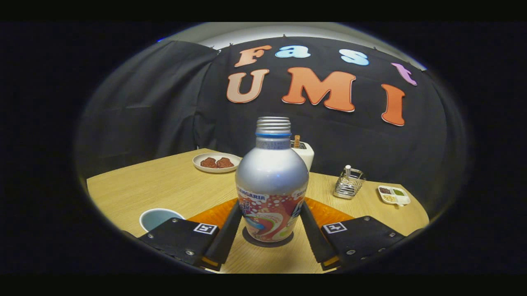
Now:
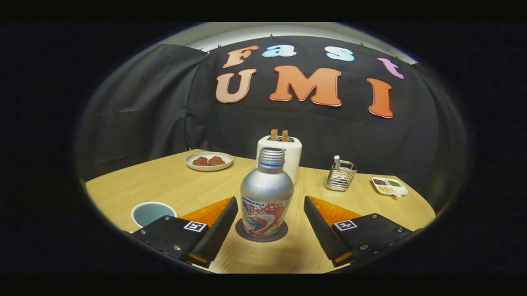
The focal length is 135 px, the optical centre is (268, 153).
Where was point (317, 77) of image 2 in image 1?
[331, 80]
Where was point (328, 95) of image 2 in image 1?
[341, 100]
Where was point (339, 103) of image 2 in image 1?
[352, 109]
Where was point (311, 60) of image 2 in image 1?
[326, 62]
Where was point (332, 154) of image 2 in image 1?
[343, 163]
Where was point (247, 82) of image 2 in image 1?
[260, 83]
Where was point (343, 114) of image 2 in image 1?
[356, 121]
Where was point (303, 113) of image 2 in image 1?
[315, 117]
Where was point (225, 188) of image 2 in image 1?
[233, 192]
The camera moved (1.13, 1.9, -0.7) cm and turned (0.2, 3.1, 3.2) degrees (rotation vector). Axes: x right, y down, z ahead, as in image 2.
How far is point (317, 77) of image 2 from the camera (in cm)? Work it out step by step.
In image 1: (331, 80)
Lens distortion: too large to triangulate
Depth by eye ≈ 55.0 cm
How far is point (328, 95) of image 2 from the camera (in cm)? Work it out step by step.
In image 1: (341, 100)
Lens distortion: too large to triangulate
Depth by eye ≈ 56.5 cm
